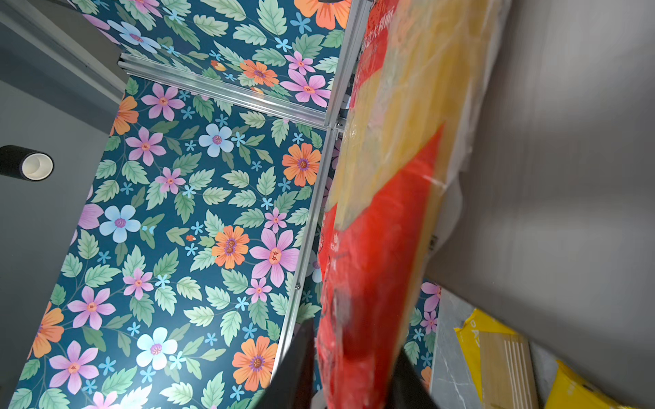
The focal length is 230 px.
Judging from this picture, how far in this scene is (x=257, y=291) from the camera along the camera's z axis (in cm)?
60.7

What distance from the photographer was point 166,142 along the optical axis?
60.9cm

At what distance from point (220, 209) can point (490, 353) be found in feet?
2.182

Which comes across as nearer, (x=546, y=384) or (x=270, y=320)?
(x=546, y=384)

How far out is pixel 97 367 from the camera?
0.527m

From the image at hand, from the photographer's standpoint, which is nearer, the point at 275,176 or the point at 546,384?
the point at 546,384

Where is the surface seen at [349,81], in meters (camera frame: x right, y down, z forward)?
(0.014, -0.228, 0.479)

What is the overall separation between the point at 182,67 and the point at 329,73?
0.397 meters

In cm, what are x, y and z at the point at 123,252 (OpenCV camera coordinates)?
(-54.3, 12.8, 56.5)

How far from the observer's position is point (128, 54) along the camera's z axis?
0.573 metres

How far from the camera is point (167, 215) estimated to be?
590mm

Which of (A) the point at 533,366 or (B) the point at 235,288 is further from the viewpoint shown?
(B) the point at 235,288

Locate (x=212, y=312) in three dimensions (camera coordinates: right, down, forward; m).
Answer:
(-0.332, 0.274, 0.582)

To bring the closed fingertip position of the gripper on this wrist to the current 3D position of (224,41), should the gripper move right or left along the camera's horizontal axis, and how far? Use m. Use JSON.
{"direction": "left", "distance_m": 0.236}

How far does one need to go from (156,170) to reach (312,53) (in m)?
0.498

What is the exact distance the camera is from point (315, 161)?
0.675m

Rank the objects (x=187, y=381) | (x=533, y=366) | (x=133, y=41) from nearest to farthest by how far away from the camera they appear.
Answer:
(x=533, y=366) → (x=133, y=41) → (x=187, y=381)

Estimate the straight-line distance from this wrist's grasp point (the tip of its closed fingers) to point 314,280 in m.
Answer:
0.575

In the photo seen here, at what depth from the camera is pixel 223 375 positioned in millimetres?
568

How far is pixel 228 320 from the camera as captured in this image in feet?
1.924

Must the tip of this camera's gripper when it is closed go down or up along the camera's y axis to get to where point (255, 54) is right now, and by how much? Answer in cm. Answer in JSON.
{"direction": "up", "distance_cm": 33.1}

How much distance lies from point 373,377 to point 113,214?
77.1 centimetres

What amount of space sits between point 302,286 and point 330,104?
0.437 meters

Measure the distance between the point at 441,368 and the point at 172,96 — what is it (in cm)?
96.5

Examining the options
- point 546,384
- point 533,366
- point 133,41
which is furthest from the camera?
point 133,41

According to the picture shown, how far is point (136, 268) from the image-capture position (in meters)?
0.566

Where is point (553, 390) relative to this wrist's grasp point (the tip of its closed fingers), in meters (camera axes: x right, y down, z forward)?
(0.287, 0.198, 0.216)
